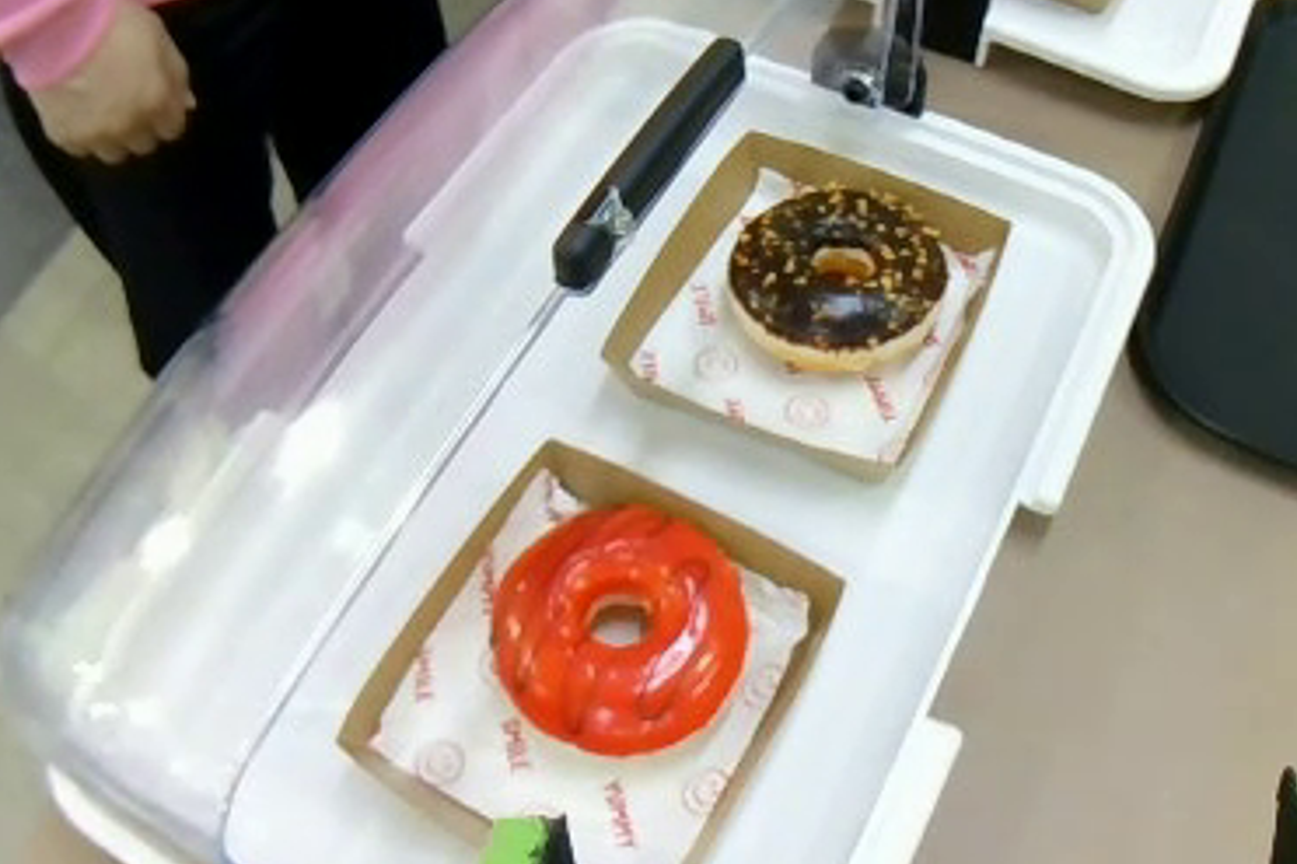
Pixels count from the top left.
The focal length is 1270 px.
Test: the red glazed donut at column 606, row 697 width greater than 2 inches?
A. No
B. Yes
B. Yes
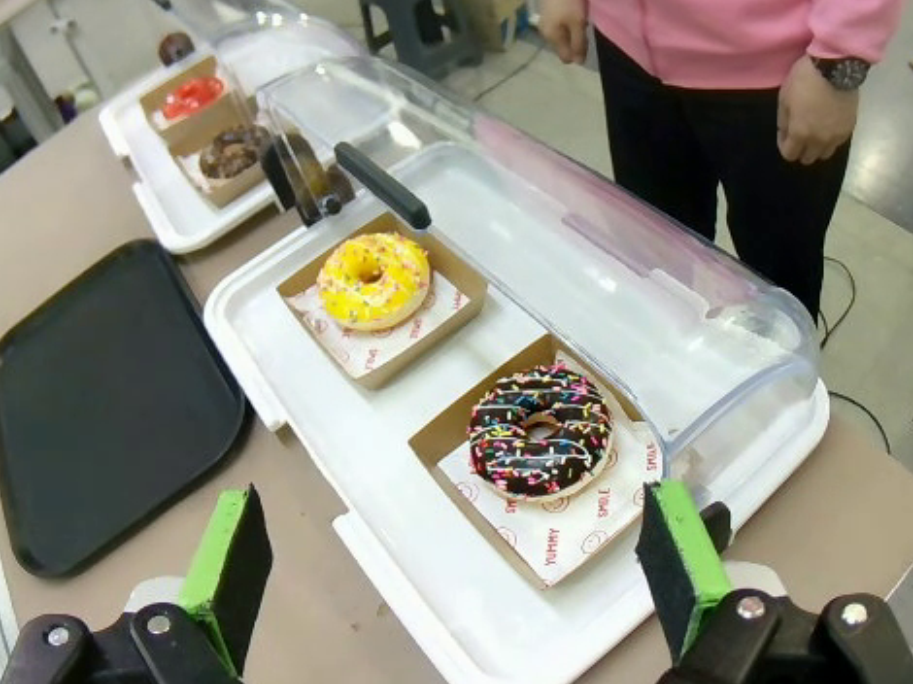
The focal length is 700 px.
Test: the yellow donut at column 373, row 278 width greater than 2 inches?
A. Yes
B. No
A. Yes
